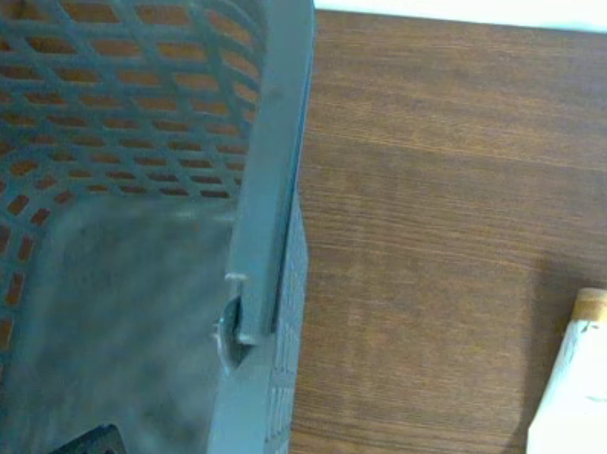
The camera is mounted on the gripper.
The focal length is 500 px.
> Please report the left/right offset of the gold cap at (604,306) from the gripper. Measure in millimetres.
181 mm to the right
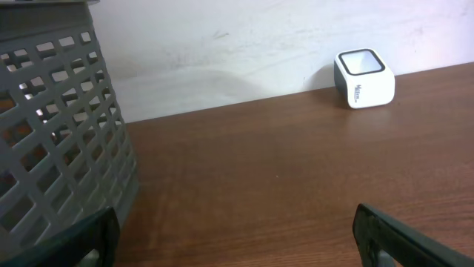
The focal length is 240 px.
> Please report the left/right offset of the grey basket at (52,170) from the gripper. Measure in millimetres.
169 mm to the left
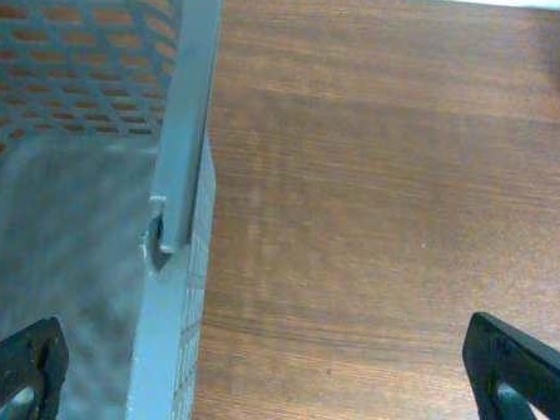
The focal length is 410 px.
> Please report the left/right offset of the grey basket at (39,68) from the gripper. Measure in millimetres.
179 mm to the left
